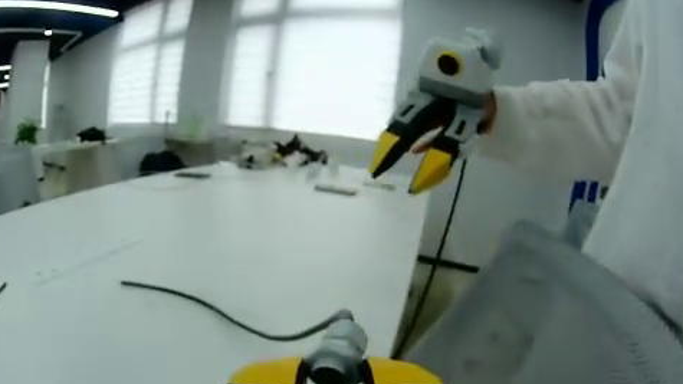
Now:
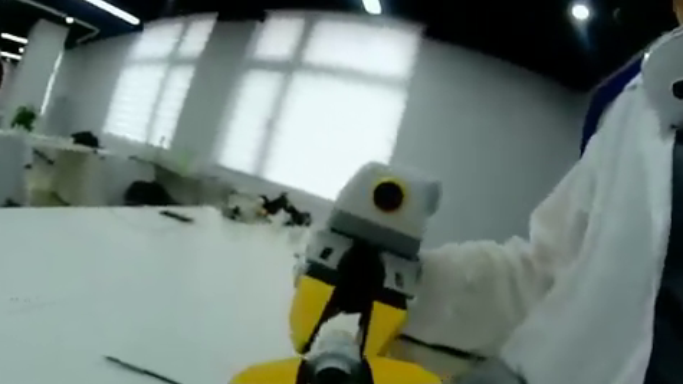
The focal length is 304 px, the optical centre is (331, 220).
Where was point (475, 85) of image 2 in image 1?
[467, 3]
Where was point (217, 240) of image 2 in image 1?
[237, 187]
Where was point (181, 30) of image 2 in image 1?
[163, 9]
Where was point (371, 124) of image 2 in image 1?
[371, 56]
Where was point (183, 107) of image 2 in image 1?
[181, 79]
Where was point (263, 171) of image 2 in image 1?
[272, 121]
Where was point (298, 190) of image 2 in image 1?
[309, 133]
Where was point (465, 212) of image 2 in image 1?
hidden
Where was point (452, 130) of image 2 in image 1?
hidden
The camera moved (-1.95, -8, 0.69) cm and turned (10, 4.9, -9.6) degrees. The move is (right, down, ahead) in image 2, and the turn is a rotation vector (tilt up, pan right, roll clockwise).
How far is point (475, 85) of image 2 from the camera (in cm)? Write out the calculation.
In image 1: (467, 3)
Lens distortion: too large to triangulate
Depth by eye ≈ 216.2 cm
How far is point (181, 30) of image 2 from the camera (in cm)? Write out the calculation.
In image 1: (163, 9)
Lens distortion: too large to triangulate
Depth by eye ≈ 283.5 cm
